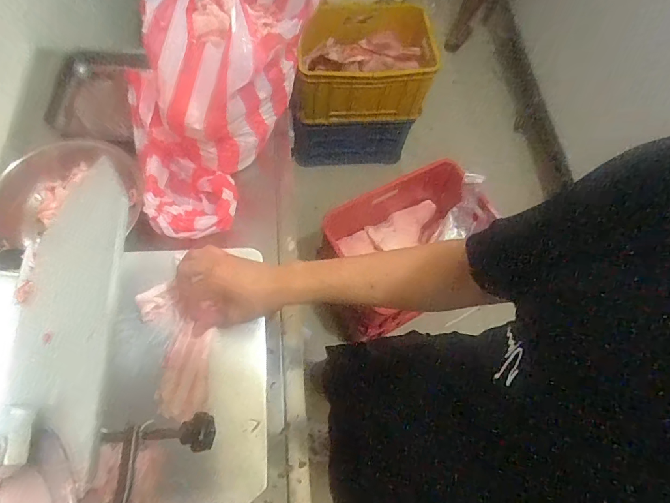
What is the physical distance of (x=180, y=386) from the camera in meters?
0.52

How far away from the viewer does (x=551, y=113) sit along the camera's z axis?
168.4cm

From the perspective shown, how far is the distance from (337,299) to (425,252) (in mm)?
130

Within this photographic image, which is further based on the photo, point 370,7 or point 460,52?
point 460,52

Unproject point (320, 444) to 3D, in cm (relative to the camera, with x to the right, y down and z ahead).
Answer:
(-5.0, 65.6, 139.4)

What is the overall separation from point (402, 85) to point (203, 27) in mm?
939

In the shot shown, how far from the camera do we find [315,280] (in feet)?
1.74

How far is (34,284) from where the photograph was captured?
47.8cm

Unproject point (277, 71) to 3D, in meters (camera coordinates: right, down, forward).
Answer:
(-0.116, -0.363, 0.817)

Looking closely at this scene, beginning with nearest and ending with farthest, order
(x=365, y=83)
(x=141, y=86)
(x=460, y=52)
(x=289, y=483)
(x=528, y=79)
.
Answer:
1. (x=289, y=483)
2. (x=141, y=86)
3. (x=365, y=83)
4. (x=528, y=79)
5. (x=460, y=52)

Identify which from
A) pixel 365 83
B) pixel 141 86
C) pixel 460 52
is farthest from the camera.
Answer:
pixel 460 52

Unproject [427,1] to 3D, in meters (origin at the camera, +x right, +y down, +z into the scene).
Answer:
(0.528, -1.442, 2.391)

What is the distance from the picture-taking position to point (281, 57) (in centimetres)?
79.6

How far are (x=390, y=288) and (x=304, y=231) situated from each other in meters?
1.27

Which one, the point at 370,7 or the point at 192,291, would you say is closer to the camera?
the point at 192,291

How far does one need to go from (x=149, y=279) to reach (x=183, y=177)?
0.36 metres

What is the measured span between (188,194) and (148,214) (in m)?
0.15

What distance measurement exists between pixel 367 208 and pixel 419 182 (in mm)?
198

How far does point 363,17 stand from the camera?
1.52 metres

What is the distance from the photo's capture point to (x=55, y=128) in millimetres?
880

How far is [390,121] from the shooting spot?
5.407 ft

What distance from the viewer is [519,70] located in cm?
162.0

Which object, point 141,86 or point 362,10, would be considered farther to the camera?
point 362,10
